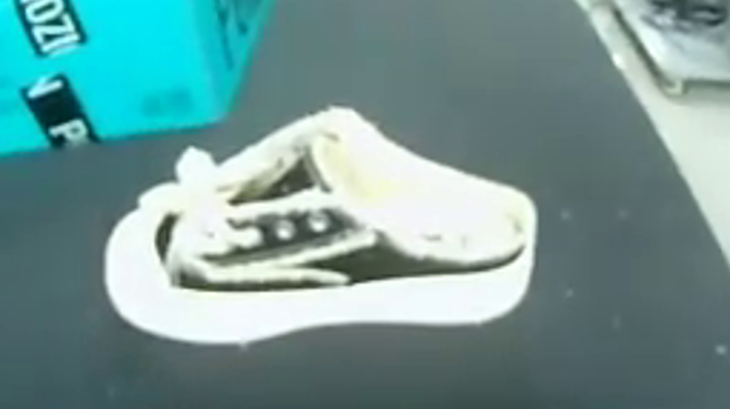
How far is the teal shoebox @ (118, 30) from where the picture was taken? Answer: 0.437 metres.
How far is the shoe from where the picture was taken? Answer: 0.295 metres.
Does a 0.063 metres opening suffice to grasp the shoe across its width? (Y/N) Answer: N.
